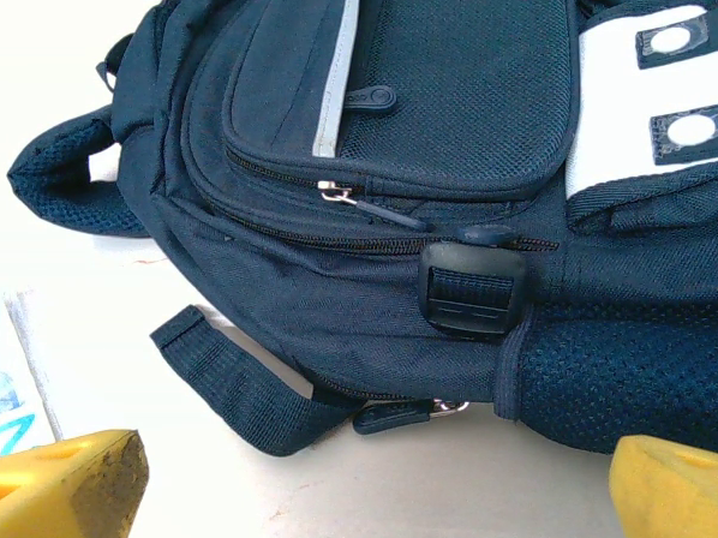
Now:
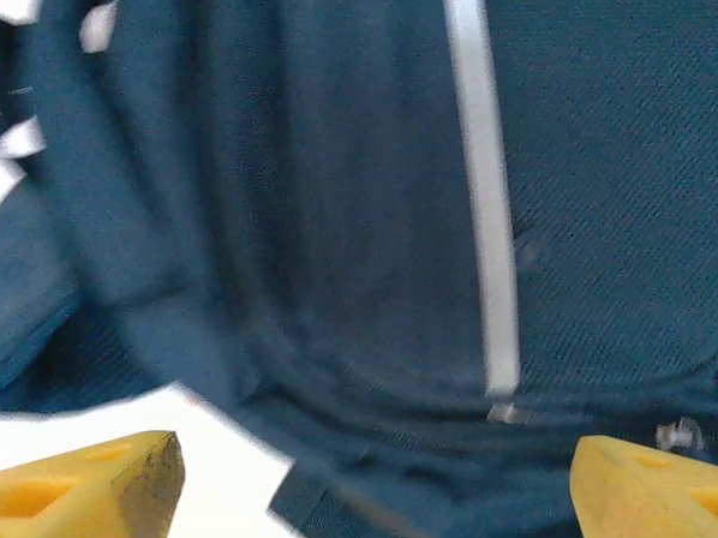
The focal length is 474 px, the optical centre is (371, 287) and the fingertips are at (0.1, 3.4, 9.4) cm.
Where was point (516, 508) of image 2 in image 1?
[335, 298]
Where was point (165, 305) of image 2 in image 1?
[142, 130]
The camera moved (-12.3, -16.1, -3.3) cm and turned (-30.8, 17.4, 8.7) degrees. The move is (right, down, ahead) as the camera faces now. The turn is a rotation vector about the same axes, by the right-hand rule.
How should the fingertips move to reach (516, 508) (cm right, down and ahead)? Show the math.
Match in image 1: (335, 298)
Lens distortion: small
With the camera's turn undone = (335, 298) rotated by (30.8, -17.4, -8.7) degrees = (141, 27)
Parallax in y = 27 - 508 = -481 px
Pixels from centre = 27 - 287 = -260 px
Depth = (focal length * move down - pixels from centre * move ahead) / parallax = (474 * (-16.1) - (-260) * (-3.3)) / (-481) = (-7631.4 - 858) / (-481) = -8489.4 / (-481) = 17.6 cm
Right of the camera ~ 5.5 cm
Down from the camera ~ 8.4 cm
Offset = (right, down, depth) - fingertips = (5.5, 8.4, 17.6) - (0.1, 3.4, 9.4) = (5.4, 5.0, 8.2) cm
Would the fingertips close on that exact spot? no
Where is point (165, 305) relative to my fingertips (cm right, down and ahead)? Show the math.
Match in image 1: (142, 130)
Lens distortion: small
With the camera's turn undone = (142, 130) rotated by (30.8, -17.4, -8.7) degrees = (-353, -305)
Parallax in y = -305 - 305 = -610 px
Pixels from centre = -305 - 287 = -592 px
Depth = (focal length * move down - pixels from centre * move ahead) / parallax = (474 * (-16.1) - (-592) * (-3.3)) / (-610) = (-7631.4 - 1953.6) / (-610) = -9585 / (-610) = 15.7 cm
Right of the camera = (x - centre x) * depth / focal length = (165 - 371) * 15.7 / 474 = -6.8 cm
Down from the camera = (y - centre y) * depth / focal length = (305 - 287) * 15.7 / 474 = 0.6 cm
Offset = (right, down, depth) - fingertips = (-6.8, 0.6, 15.7) - (0.1, 3.4, 9.4) = (-6.9, -2.8, 6.3) cm
Would the fingertips close on that exact spot? no
